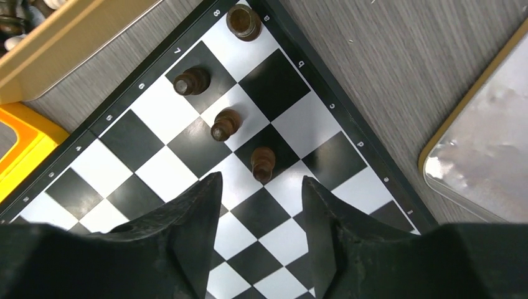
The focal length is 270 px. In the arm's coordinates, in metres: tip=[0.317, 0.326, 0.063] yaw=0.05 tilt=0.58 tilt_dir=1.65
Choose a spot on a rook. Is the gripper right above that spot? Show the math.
Rook: pixel (243, 22)
Where the gripper would land: (260, 176)
Offset right in the image ≈ -0.007 m
Offset up in the image ≈ 0.080 m
Image right, in the arm's axes = (cos(yaw), sin(yaw)) = (cos(0.05), sin(0.05)) = (0.999, 0.050)
Image up, in the arm's axes = (-sin(yaw), cos(yaw)) = (-0.050, 0.999)
Move = offset right * image right + offset up * image up = -0.007 * (0.999, 0.050) + 0.080 * (-0.050, 0.999) = (-0.011, 0.080) m
Target = tip + move = (0.317, 0.326) + (-0.011, 0.080) = (0.306, 0.406) m
Distance to move = sqrt((-0.011)^2 + 0.080^2) = 0.081 m
Lined up (within 0.02 m)? 0.081 >= 0.02, so no
